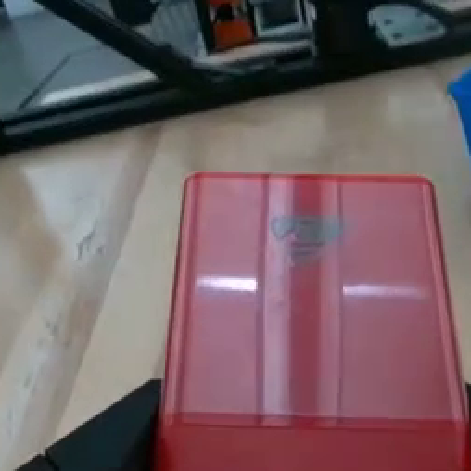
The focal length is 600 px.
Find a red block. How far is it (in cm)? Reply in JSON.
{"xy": [316, 418], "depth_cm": 8.3}
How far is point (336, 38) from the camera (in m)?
0.520
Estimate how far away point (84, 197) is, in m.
0.459
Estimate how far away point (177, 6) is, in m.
2.522
